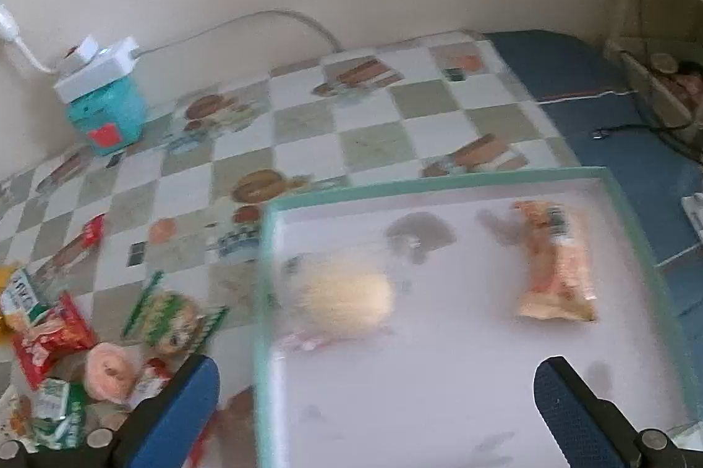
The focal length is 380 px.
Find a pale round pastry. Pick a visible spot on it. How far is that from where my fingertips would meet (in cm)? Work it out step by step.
Where the fingertips would meet: pixel (376, 350), depth ≈ 12.9 cm
Pale round pastry: pixel (347, 302), depth ≈ 23.0 cm
Forward = object depth - fingertip depth = 23.0 - 12.9 = 10.1 cm
Right of the fingertips ≈ -1.7 cm
Down from the fingertips ≈ -0.2 cm
Straight-line distance = sqrt(forward^2 + right^2 + down^2) = sqrt(10.1^2 + (-1.7)^2 + (-0.2)^2) = 10.2 cm
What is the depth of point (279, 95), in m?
0.410
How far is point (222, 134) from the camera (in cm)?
38.4
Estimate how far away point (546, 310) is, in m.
0.229
